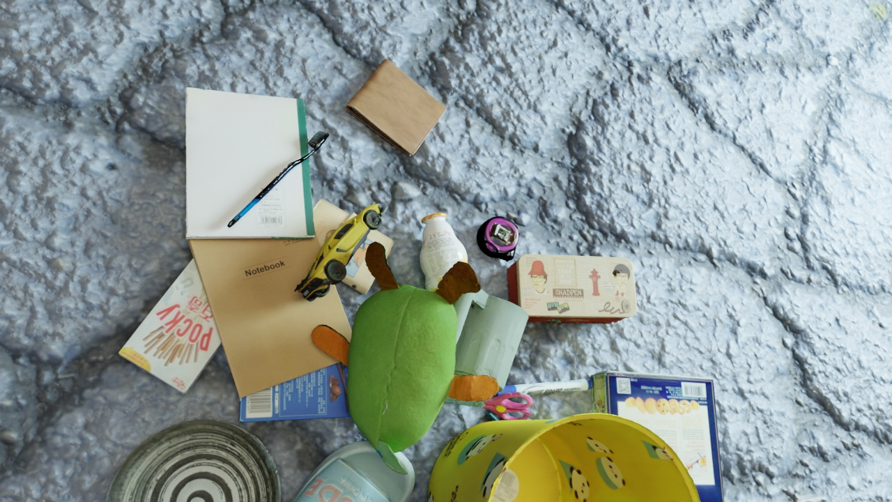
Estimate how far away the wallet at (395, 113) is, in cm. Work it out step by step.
Edges: (364, 83), (427, 135)
Real span ≈ 11.6 cm
Apparent span = √((427 - 364)² + (135 - 83)²) = 82 px
Focal length ≈ 640 px
Depth = focal length · real span / apparent span = 640 · 11.6 / 82 = 90.5 cm
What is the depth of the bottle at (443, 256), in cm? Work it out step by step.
Edges: (423, 217), (438, 286)
Real span ≈ 9.2 cm
Apparent span = √((438 - 423)² + (286 - 217)²) = 71 px
Depth = focal length · real span / apparent span = 640 · 9.2 / 71 = 82.9 cm
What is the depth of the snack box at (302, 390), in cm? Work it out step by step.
Edges: (240, 399), (344, 392)
Real span ≈ 12.4 cm
Apparent span = √((344 - 240)² + (399 - 392)²) = 104 px
Depth = focal length · real span / apparent span = 640 · 12.4 / 104 = 76.3 cm
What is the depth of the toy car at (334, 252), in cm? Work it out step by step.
Edges: (373, 204), (314, 299)
Real span ≈ 13.4 cm
Apparent span = √((373 - 314)² + (299 - 204)²) = 112 px
Depth = focal length · real span / apparent span = 640 · 13.4 / 112 = 76.6 cm
